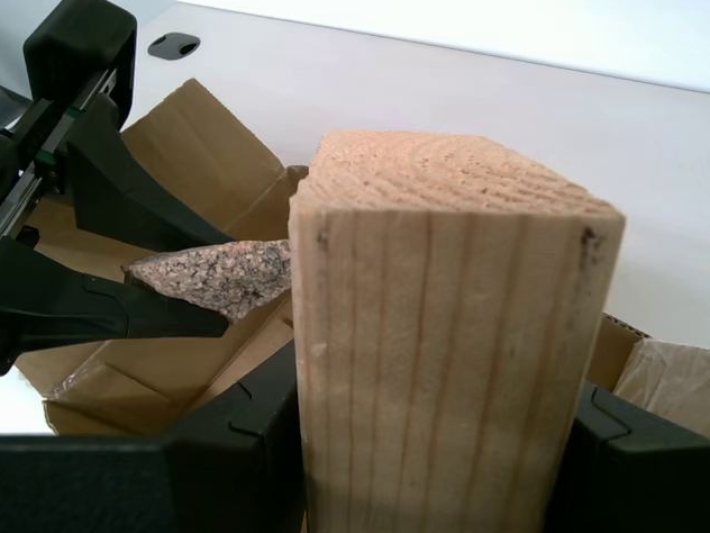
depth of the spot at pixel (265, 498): 0.061 m.
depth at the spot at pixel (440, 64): 0.503 m.
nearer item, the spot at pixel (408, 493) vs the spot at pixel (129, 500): The spot at pixel (129, 500).
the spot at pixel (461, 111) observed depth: 0.450 m.
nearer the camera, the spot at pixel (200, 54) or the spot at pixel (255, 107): The spot at pixel (255, 107).
